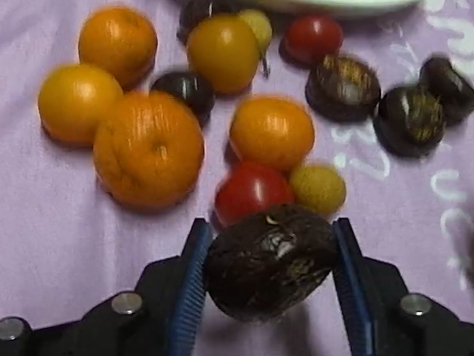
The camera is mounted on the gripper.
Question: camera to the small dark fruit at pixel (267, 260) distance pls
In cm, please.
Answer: Around 9.6cm.

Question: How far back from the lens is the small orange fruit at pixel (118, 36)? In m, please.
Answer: Around 0.174m.

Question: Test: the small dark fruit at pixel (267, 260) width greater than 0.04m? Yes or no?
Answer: No.

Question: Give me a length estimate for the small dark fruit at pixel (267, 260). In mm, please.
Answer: Around 39mm.

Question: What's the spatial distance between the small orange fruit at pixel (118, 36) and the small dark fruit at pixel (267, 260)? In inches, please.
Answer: Around 5.1in.

